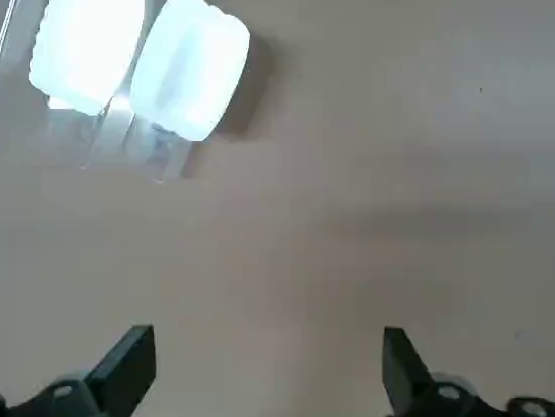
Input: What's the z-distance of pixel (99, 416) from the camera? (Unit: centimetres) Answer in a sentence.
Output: From where the picture was taken, pixel (99, 416) is about 8.1cm away.
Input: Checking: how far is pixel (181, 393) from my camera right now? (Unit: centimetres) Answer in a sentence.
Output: The camera is separated from pixel (181, 393) by 67.9cm.
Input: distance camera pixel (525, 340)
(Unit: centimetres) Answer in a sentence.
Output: The camera sees pixel (525, 340) at a depth of 61.5cm.
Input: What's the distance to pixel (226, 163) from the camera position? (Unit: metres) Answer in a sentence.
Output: Relative to the camera, pixel (226, 163) sits at a depth of 0.594m.
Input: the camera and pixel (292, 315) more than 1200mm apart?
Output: no
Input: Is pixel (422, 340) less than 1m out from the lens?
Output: yes
